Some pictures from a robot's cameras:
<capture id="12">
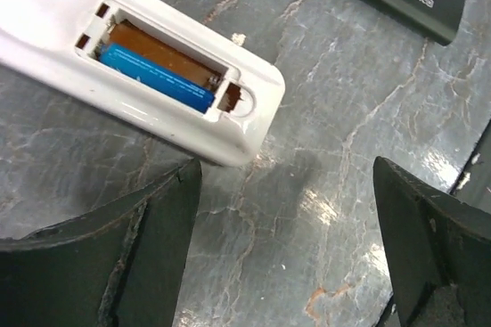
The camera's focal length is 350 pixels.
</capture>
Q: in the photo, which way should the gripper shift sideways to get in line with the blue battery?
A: Left.
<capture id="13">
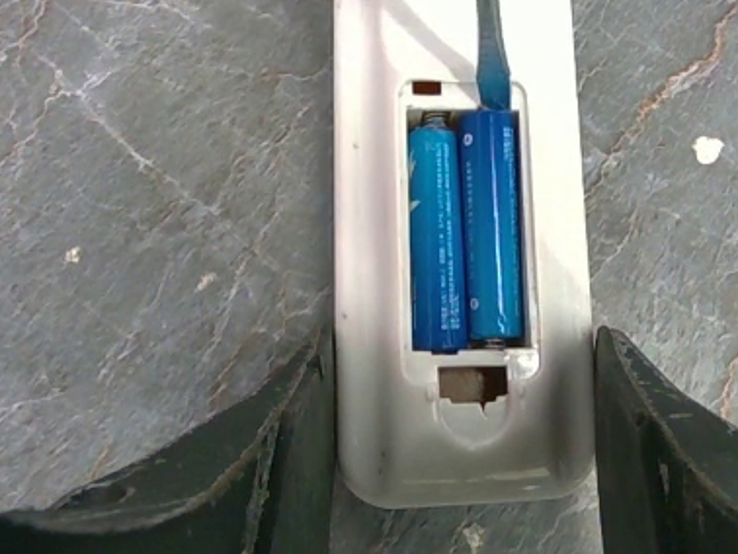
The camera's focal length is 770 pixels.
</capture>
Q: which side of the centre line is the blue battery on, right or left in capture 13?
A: Right.
